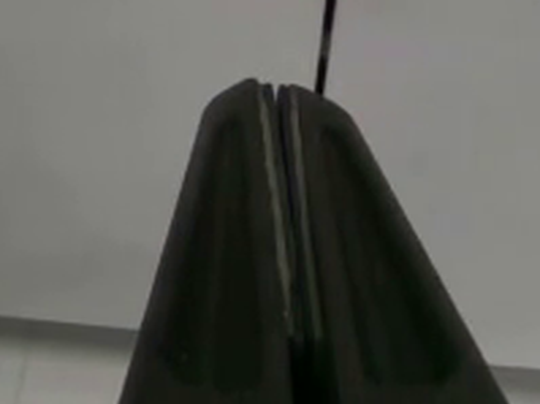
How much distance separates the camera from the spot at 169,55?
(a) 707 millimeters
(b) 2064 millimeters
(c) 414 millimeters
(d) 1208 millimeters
c
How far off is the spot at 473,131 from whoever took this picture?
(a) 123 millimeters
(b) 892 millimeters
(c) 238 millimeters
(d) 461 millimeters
d
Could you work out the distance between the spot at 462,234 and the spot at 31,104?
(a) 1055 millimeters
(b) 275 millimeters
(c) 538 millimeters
b
